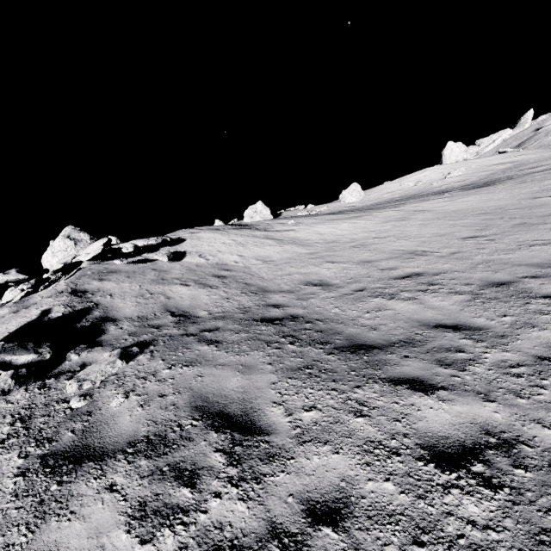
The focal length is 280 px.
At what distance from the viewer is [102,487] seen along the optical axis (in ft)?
9.21

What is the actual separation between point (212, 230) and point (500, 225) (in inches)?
607

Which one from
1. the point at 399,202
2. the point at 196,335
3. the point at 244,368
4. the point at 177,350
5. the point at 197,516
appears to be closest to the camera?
the point at 197,516

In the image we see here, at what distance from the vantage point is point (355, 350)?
4.70m

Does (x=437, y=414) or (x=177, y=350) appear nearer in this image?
(x=437, y=414)

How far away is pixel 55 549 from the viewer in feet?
7.70

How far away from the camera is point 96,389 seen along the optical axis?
4.28 metres

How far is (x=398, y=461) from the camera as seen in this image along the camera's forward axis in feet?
8.89

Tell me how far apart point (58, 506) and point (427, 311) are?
631 cm

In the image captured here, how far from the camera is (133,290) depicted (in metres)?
8.47

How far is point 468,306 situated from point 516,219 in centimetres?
891

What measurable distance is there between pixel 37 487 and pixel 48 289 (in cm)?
798

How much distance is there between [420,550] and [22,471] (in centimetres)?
406

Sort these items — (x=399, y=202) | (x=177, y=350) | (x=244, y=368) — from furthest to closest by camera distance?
(x=399, y=202)
(x=177, y=350)
(x=244, y=368)

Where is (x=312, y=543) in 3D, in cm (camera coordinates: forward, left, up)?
(219, -30, -213)

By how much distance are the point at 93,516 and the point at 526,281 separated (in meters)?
8.44

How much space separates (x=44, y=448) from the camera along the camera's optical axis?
3.34m

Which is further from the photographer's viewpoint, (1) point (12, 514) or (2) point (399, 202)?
(2) point (399, 202)

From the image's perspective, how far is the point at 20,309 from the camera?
8.02m

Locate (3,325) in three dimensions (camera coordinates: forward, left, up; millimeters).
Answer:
(7273, 7194, -1330)

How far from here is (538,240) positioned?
8.60 metres

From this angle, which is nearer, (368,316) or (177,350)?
(177,350)

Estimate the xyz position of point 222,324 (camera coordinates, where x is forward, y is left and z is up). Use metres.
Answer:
(6.36, 1.22, -1.12)
